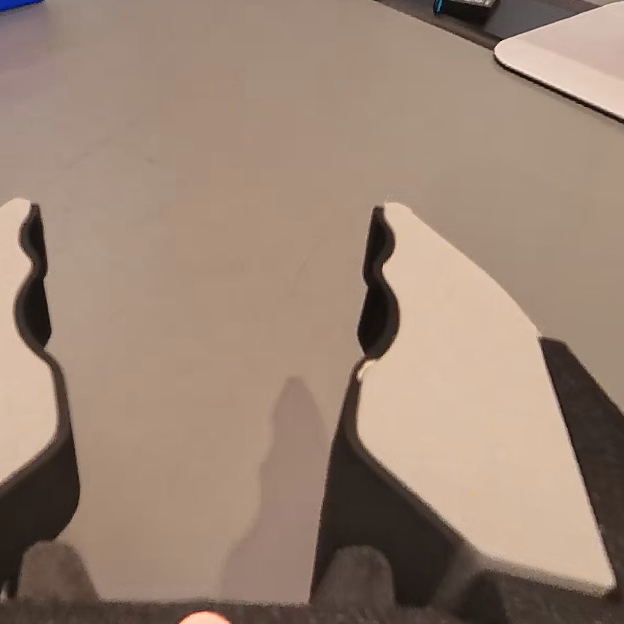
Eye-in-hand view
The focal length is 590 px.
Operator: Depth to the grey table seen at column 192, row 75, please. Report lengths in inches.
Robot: approximately 14.6in
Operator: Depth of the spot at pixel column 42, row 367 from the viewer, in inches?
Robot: approximately 3.0in
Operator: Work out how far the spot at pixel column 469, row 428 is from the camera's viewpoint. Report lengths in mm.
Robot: approximately 81mm
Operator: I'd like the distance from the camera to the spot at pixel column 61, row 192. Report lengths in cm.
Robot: approximately 28.2cm
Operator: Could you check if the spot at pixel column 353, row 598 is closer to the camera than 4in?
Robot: yep
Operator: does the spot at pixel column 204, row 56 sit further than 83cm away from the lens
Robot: nope
